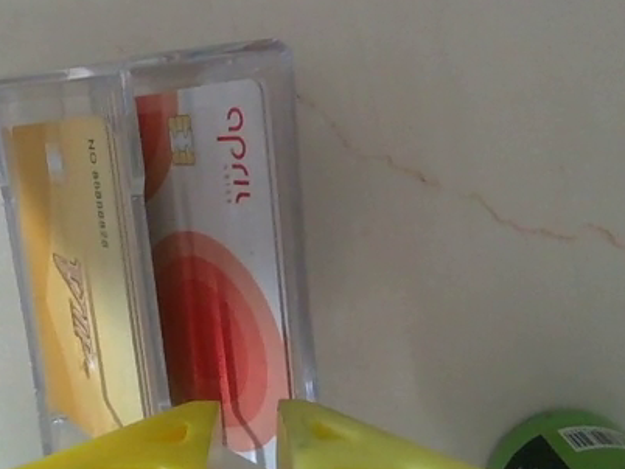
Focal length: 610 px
**camera to the spot at pixel (613, 270) distance pls
(in meters)**
0.193 m

**The spot at pixel (70, 56) is how far from the camera, in meters?**
0.166 m

**Estimate depth: the spot at pixel (364, 263). (in meters)**
0.186 m

**Checking: how far is the spot at pixel (425, 106) from my camera right now, in meters?**
0.178 m

